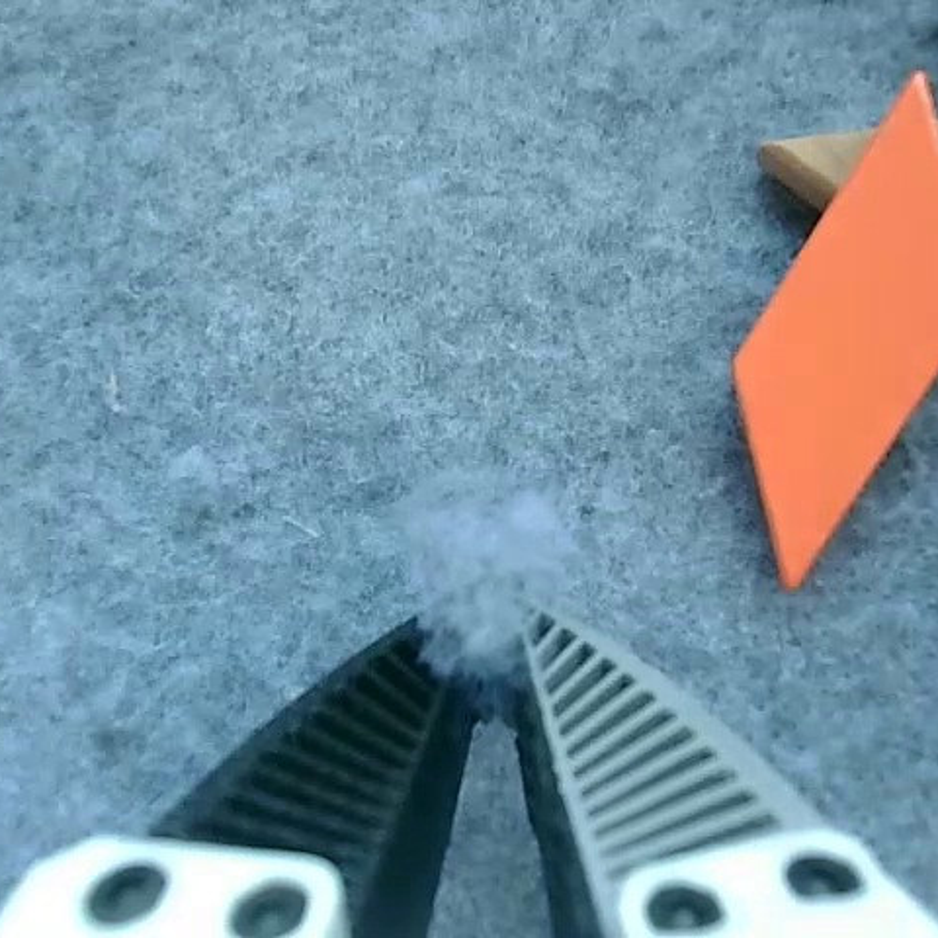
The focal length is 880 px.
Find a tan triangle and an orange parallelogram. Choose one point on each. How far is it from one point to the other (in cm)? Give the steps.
Tan triangle: at (811, 165), depth ≈ 12.7 cm
Orange parallelogram: at (862, 323), depth ≈ 11.6 cm
Gap in the image plane ≈ 2.5 cm
Depth gap = 12.7 - 11.6 = 1.1 cm
Distance = √(gap in the image plane² + depth gap²) = √(2.5² + 1.1²) = 2.7 cm
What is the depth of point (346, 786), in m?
0.091
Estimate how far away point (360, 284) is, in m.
0.137
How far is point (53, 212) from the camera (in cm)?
14.3
